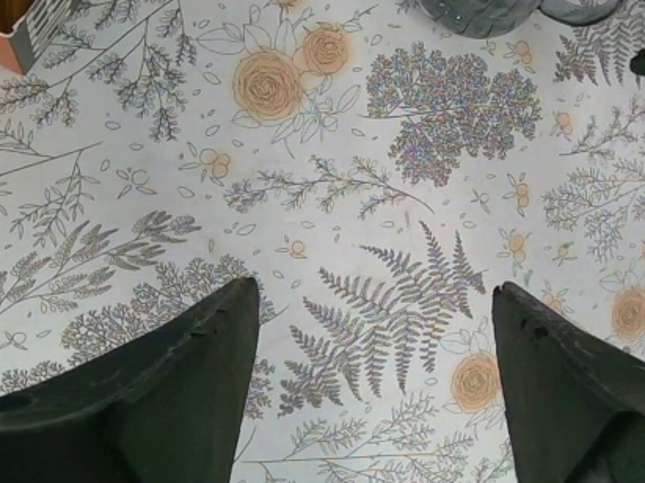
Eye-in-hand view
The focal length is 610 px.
[request] how far away is pixel [462, 38] from the camera in this shot
[centimeters]
[reply] 38.1 cm
[request] Tell me the distance from the viewpoint to pixel [118, 165]. [centimeters]
[reply] 32.1 cm
[request] Where along the depth axis is pixel [517, 46], counting from the camera, in centimeters?
[reply] 39.6 cm
